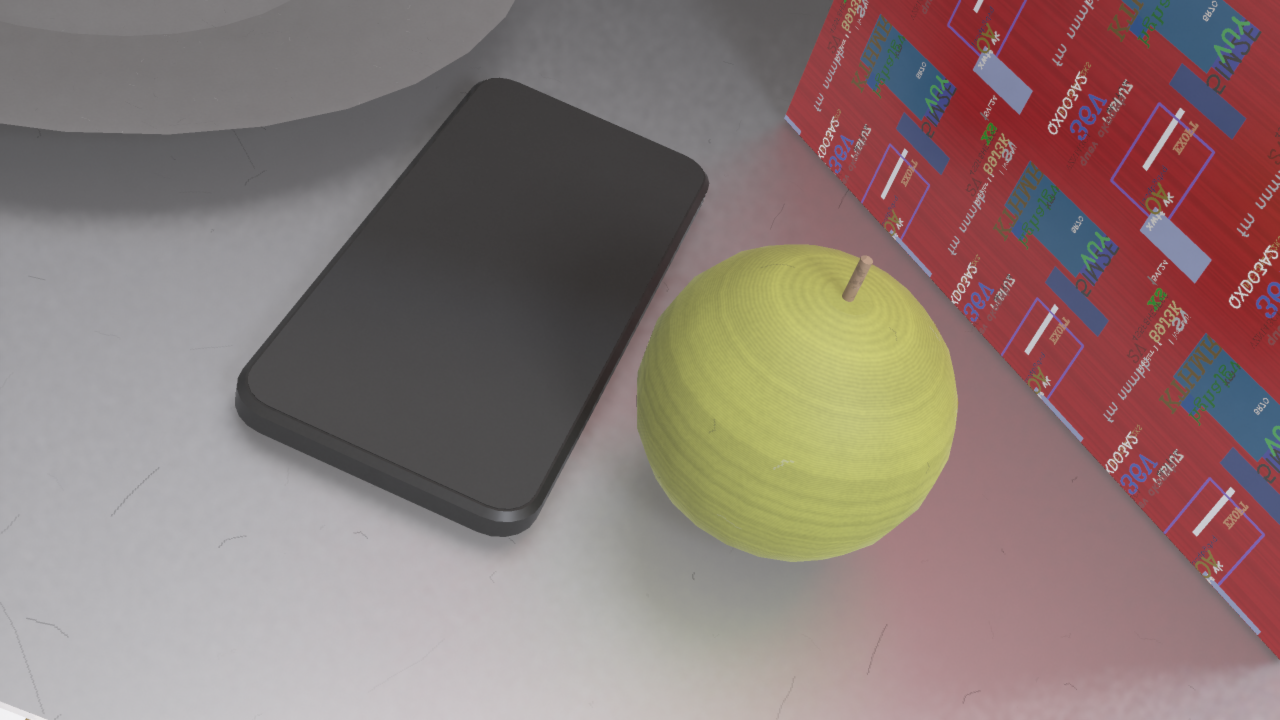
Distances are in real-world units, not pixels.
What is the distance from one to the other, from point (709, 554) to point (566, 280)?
77mm

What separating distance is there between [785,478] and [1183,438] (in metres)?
0.120

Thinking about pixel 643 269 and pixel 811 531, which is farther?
pixel 643 269

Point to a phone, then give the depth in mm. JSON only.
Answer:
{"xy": [479, 308], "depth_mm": 348}

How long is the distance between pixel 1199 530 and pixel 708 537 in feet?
0.396

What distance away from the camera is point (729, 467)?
0.294 meters

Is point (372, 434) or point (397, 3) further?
point (397, 3)

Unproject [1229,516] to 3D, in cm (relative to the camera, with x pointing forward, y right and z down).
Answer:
(35.2, 13.6, 3.6)

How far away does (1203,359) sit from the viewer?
349 mm

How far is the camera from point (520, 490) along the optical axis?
1.030 ft

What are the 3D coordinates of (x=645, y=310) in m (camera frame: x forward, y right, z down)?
(0.370, 0.001, -0.012)

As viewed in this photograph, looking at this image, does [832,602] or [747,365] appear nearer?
[747,365]

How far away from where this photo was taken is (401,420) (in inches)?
12.54

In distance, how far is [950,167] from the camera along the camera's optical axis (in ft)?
1.309

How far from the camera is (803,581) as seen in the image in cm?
32.9

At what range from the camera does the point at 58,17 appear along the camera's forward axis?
0.385 metres

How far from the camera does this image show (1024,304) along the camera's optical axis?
0.389 metres
